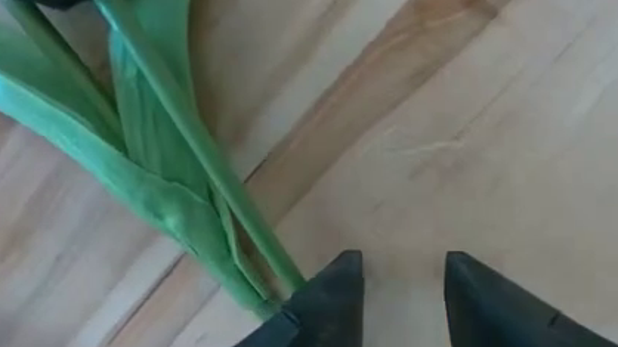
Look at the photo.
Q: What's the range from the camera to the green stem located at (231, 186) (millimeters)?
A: approximately 107 millimeters
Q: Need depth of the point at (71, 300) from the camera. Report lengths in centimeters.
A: approximately 12.7 centimeters
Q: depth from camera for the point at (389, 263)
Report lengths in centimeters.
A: approximately 11.6 centimeters
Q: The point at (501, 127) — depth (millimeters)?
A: approximately 106 millimeters
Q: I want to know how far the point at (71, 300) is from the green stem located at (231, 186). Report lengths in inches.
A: approximately 2.2 inches
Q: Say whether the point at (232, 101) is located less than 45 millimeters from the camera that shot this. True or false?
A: false
